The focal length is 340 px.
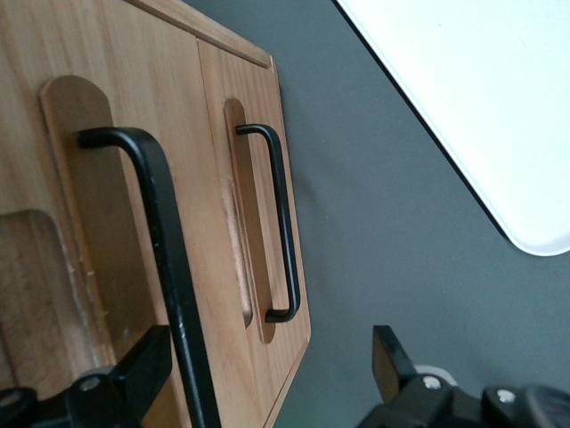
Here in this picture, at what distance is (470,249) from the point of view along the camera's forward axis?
36.4cm

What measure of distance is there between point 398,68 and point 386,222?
0.531 feet

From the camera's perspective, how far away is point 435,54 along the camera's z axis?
332mm

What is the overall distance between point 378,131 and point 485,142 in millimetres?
104

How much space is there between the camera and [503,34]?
31.3 centimetres

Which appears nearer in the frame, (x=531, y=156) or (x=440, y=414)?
(x=440, y=414)

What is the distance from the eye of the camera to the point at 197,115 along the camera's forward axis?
22.2 cm

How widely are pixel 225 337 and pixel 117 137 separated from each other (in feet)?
0.521

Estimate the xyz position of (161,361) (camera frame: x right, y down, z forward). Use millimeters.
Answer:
(-50, 57, 133)

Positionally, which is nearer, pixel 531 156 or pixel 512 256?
pixel 531 156

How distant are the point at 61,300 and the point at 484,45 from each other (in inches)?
14.99

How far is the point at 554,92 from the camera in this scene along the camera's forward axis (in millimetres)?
311

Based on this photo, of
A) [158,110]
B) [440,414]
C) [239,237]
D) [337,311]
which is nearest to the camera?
[440,414]

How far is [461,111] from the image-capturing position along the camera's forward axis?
1.103ft

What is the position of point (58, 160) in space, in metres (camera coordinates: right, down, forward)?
(-0.085, -0.020, 0.125)

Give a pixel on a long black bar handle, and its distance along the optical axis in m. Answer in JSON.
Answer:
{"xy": [165, 242], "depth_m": 0.130}

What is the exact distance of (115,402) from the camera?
0.090 meters

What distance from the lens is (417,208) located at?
37.1 cm
